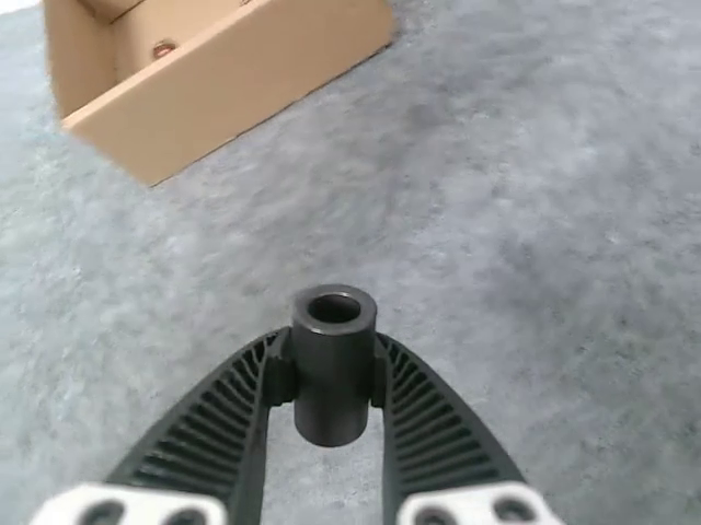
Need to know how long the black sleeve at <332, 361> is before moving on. 4.2 centimetres
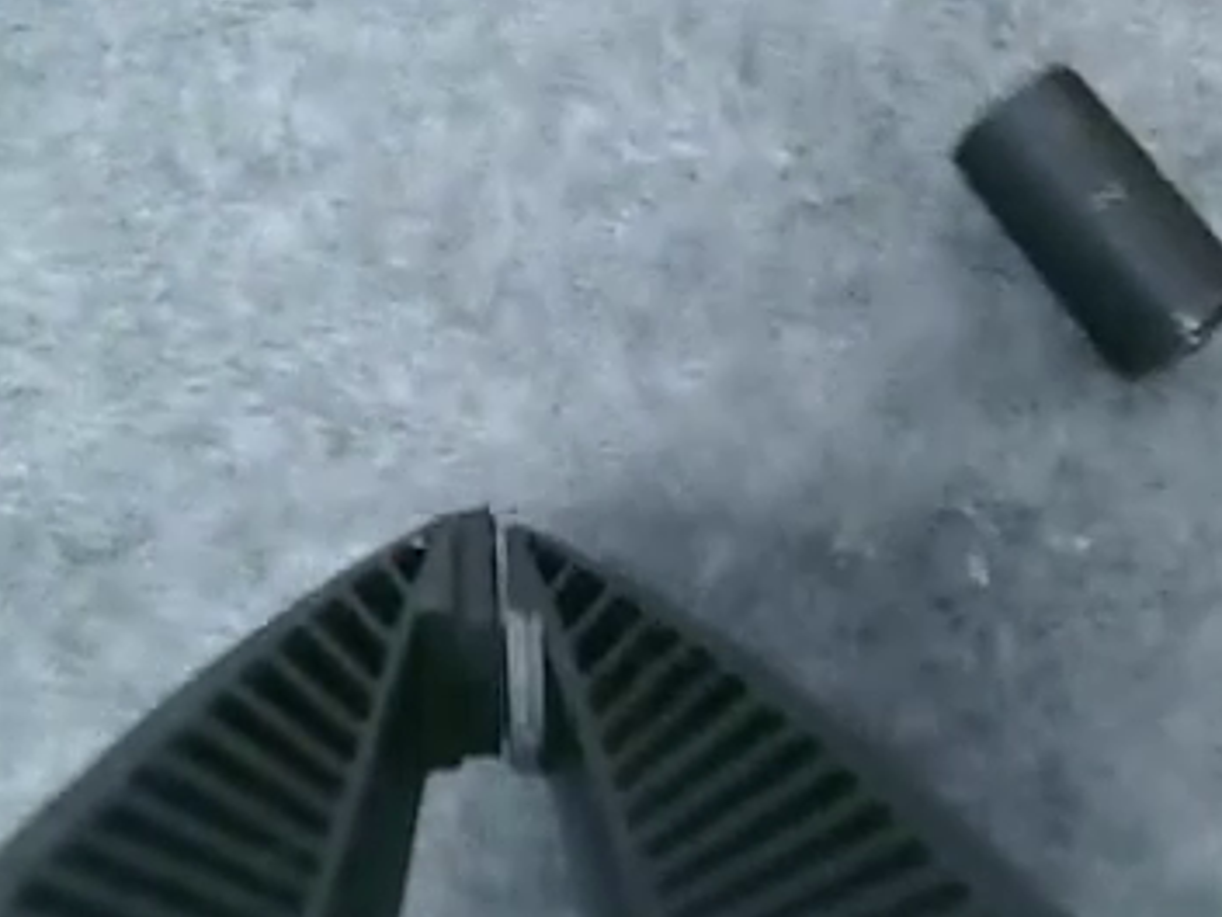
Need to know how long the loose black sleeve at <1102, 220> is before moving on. 3.6 centimetres
